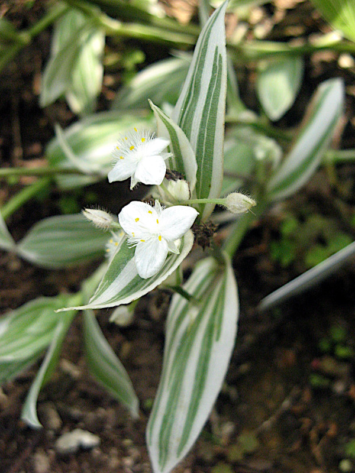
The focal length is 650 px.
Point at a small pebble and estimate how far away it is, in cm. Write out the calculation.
Pixel: (76, 441)
Edges: (55, 445), (99, 437)
Apparent size = sqrt((99 - 55)**2 + (445 - 437)**2) = 45 px
True size ~ 1.6 cm
Depth = focal length * true size / apparent size = 650 * 1.6 / 45 = 23.1 cm
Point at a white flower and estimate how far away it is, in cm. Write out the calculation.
Pixel: (154, 232)
Edges: (135, 265), (175, 205)
Apparent size = sqrt((175 - 135)**2 + (265 - 205)**2) = 72 px
True size ~ 1.6 cm
Depth = focal length * true size / apparent size = 650 * 1.6 / 72 = 14.4 cm
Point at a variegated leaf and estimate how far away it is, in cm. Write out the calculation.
Pixel: (129, 277)
Edges: (60, 309), (193, 242)
Apparent size = sqrt((193 - 60)**2 + (309 - 242)**2) = 149 px
True size ~ 3.4 cm
Depth = focal length * true size / apparent size = 650 * 3.4 / 149 = 14.8 cm
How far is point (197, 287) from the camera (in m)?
0.188
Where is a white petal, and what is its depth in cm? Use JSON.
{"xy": [150, 256], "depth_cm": 14.0}
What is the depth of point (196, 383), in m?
0.178
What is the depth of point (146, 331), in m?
0.259
